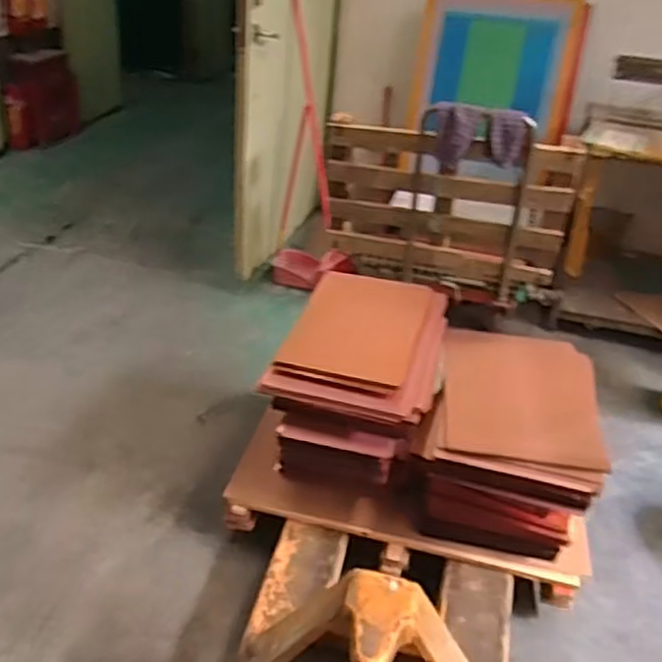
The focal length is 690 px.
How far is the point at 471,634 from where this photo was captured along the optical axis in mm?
1523

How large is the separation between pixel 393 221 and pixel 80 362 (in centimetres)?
135.5

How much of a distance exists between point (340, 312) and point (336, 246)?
4.042ft

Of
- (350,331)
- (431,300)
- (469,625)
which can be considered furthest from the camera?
(431,300)

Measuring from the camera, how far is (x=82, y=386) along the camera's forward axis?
2499mm

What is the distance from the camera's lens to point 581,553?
1.71m

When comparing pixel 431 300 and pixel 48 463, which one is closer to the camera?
pixel 431 300

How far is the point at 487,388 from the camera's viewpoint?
174.6 centimetres

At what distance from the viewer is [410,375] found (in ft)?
5.42

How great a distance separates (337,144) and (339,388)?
1.34 metres

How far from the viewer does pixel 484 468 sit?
1.56 metres

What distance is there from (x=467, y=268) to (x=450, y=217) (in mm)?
239

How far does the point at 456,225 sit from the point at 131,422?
4.694 ft

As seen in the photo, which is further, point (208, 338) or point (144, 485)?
point (208, 338)

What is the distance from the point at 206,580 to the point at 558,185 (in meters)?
1.75

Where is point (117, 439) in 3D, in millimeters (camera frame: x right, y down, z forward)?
(-706, 359, 2271)

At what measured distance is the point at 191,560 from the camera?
1792 millimetres

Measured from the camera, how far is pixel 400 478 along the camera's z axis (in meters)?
1.68

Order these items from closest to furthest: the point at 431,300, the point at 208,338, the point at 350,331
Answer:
the point at 350,331 < the point at 431,300 < the point at 208,338

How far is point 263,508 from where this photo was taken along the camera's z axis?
1.83 m

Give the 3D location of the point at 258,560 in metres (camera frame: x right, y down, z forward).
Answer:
(-0.191, 0.608, 1.821)

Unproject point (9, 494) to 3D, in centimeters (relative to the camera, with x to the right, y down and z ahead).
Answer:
(-93.1, 47.3, 198.8)

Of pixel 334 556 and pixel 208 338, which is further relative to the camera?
pixel 208 338
